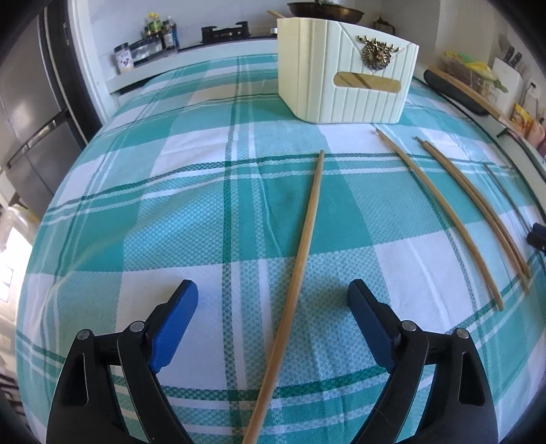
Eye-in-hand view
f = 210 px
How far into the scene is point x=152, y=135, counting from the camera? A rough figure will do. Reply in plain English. About 225 millimetres from the camera.
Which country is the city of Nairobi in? Kenya
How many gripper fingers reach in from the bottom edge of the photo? Two
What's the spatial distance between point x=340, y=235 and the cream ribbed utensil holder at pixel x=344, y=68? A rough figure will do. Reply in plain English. About 172 millimetres, straight-line.
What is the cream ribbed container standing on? A checked tablecloth
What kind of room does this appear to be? Kitchen
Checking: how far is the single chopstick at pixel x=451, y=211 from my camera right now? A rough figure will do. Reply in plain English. 138 millimetres from the camera.
